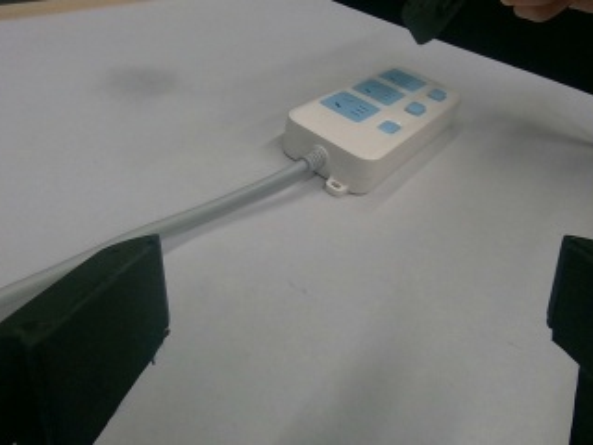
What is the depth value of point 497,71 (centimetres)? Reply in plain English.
Point 497,71 sits about 47.9 cm away.
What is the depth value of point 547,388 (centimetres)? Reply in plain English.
Point 547,388 sits about 17.6 cm away.
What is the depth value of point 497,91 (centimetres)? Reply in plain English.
Point 497,91 sits about 43.1 cm away.
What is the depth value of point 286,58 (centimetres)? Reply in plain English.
Point 286,58 sits about 40.3 cm away.
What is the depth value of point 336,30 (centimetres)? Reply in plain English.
Point 336,30 sits about 48.8 cm away.
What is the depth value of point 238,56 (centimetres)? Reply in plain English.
Point 238,56 sits about 39.0 cm away.
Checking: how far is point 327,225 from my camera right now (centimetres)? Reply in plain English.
23.6 cm from the camera.
